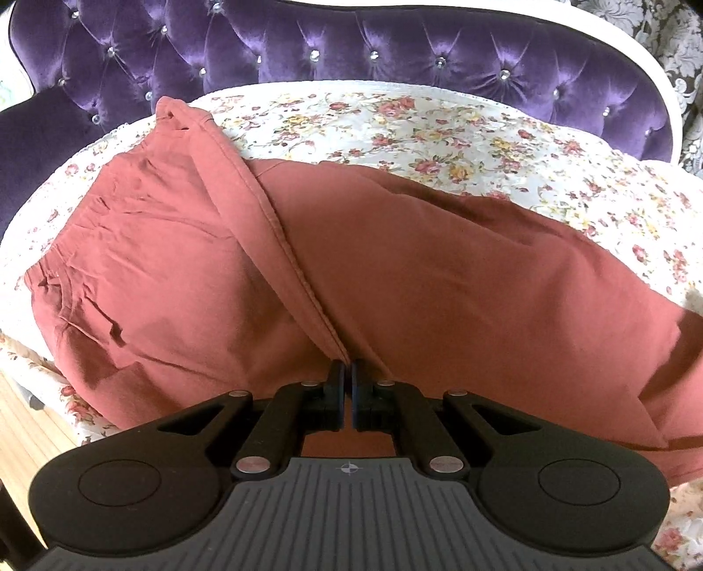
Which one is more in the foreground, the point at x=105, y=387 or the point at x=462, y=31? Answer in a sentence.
The nearer one is the point at x=105, y=387.
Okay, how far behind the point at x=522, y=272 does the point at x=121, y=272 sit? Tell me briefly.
By about 0.036 m.
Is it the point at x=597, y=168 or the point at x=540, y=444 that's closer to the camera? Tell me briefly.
The point at x=540, y=444, it seems.
